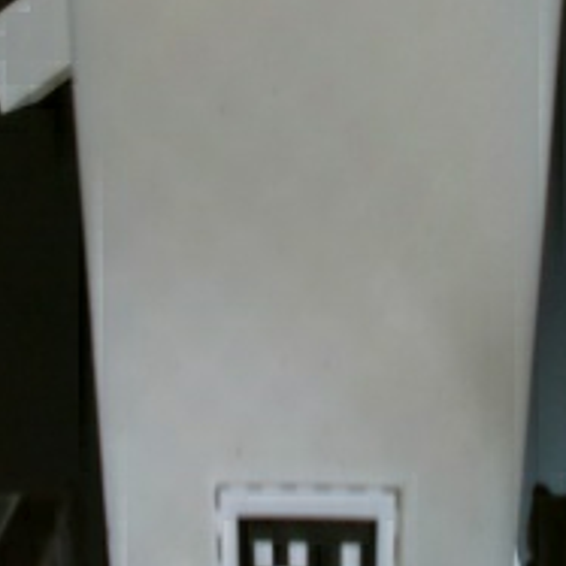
- Determine the distance from pixel (x=4, y=104) to pixel (x=237, y=352). [centimetres] Roughly is fine. Just the number.
= 18
- Say the depth of pixel (x=494, y=398). [centimetres] Roughly is fine. Just the number.
= 6
- What distance is pixel (x=485, y=482) from the camera at in centimetres? Roughly is fine. Just the number.
= 6
- In the actual world, pixel (x=276, y=540) is how far from pixel (x=228, y=313) in centimetres? Roughly is fine. Just the number.
= 2
